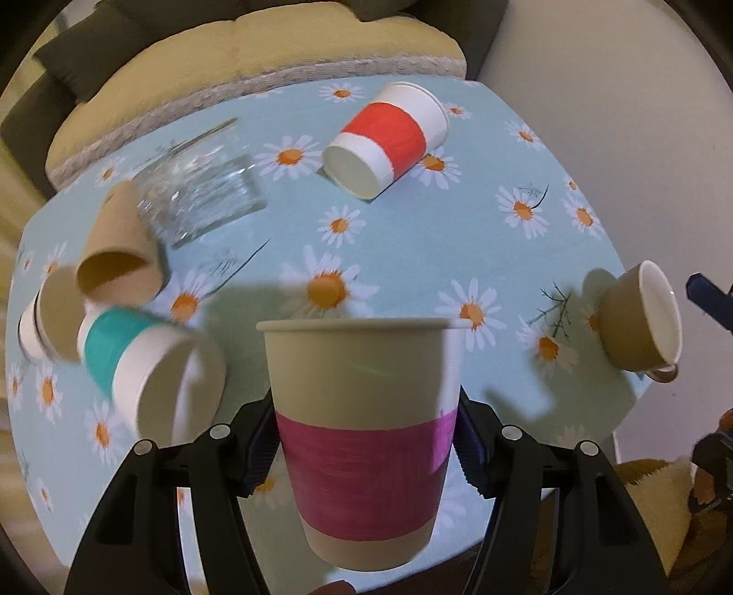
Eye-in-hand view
depth of the teal-banded cup at [147, 366] = 9.4 cm
the pink-banded paper cup at [362, 440] distance from viewpoint = 6.6 cm
the red-banded cup at [387, 144] depth (from camera) = 17.3 cm
farther from viewpoint the daisy tablecloth at [458, 220] vs the spot at pixel [179, 293] = The daisy tablecloth at [458, 220]
